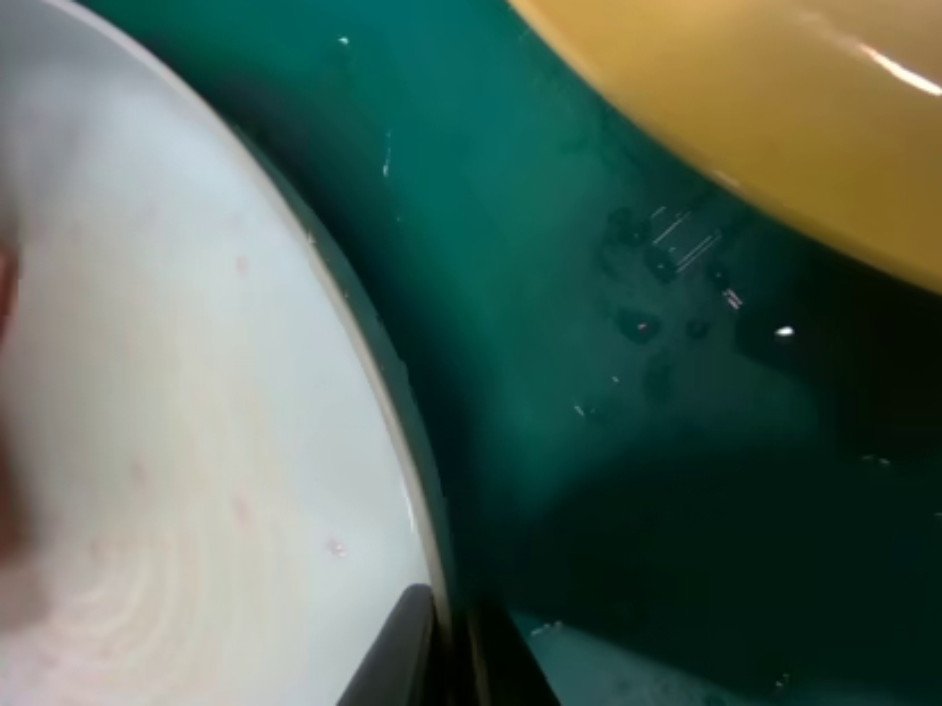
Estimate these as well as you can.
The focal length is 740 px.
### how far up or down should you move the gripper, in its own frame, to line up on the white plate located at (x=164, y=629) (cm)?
Moving 3 centimeters down aligns it.

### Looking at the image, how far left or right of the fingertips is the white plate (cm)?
Best guess: 5 centimeters left.

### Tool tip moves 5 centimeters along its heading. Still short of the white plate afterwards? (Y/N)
N

